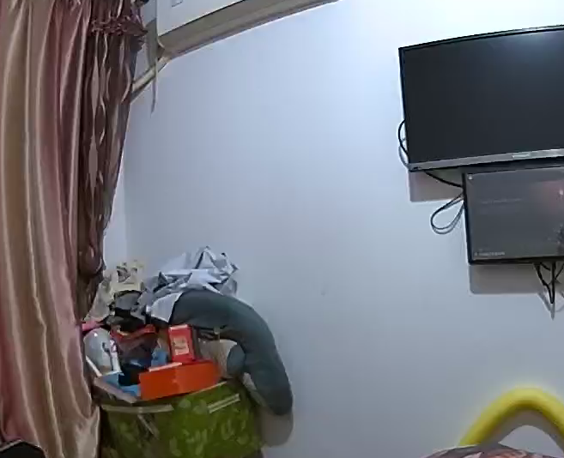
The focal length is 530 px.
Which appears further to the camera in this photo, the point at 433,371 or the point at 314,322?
the point at 314,322

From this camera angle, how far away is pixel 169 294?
200.5 centimetres

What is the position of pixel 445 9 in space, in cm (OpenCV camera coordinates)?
(53.0, -79.9, 170.8)

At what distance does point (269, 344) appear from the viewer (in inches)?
73.84

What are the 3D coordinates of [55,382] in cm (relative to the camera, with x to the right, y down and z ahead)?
(-84.9, 51.2, 175.7)

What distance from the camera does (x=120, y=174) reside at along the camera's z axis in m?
2.488

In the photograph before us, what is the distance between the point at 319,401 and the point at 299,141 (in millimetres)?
968

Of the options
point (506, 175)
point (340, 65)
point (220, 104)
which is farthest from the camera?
point (220, 104)

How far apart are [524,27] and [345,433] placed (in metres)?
1.570

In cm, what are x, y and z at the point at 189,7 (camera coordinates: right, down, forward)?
(-43.2, -96.5, 214.2)

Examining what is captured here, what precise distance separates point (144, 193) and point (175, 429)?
115.3 cm

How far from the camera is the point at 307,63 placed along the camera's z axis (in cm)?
198.5

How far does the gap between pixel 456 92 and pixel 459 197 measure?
1.146 ft

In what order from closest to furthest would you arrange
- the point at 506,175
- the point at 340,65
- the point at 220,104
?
the point at 506,175, the point at 340,65, the point at 220,104

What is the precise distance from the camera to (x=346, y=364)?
1.826 meters

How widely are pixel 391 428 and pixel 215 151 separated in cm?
129.4

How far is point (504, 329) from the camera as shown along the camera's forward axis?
1.546 metres

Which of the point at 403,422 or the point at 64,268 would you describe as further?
the point at 64,268

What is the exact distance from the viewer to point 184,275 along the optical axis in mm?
2012

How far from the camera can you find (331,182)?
1897mm

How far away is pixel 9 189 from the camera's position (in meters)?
1.850

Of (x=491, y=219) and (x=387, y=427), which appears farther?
(x=387, y=427)

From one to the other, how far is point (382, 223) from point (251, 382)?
2.431 feet
